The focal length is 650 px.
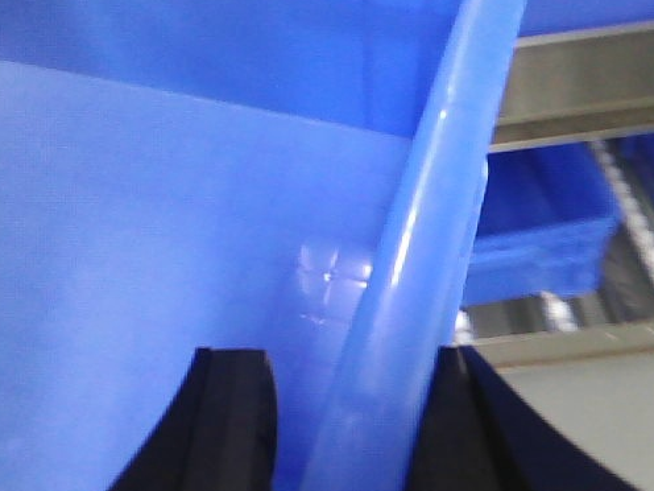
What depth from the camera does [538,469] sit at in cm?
7.8

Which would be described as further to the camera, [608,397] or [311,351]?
[608,397]

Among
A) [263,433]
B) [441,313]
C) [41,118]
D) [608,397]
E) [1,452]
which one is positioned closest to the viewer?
[263,433]

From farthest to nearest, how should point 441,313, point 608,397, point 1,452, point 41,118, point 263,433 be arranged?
1. point 608,397
2. point 41,118
3. point 1,452
4. point 441,313
5. point 263,433

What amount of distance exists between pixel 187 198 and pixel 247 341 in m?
0.081

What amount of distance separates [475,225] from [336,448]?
6.1 centimetres

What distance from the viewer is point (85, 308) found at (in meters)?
0.293

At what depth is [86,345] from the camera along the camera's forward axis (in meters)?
0.284

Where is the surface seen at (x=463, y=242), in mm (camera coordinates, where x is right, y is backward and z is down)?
(27, -127, -1)

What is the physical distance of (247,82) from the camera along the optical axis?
331 millimetres

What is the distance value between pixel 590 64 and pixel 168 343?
0.349 metres

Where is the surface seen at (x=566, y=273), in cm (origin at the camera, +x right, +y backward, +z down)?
(33.6, -91.7, 4.0)

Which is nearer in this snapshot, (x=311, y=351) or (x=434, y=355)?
(x=434, y=355)

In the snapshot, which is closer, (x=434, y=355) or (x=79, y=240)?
(x=434, y=355)

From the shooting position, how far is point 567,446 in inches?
3.28

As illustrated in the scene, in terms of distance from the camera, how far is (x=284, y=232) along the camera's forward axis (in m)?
0.314

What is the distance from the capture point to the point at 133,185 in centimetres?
32.6

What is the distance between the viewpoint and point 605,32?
43.5cm

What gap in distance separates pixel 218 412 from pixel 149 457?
1.2 centimetres

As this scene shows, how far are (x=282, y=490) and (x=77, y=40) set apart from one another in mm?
298

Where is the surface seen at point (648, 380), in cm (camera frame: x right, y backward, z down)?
(50.7, -104.2, 21.3)

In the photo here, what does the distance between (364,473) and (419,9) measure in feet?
0.739

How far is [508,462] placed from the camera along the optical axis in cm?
8.1
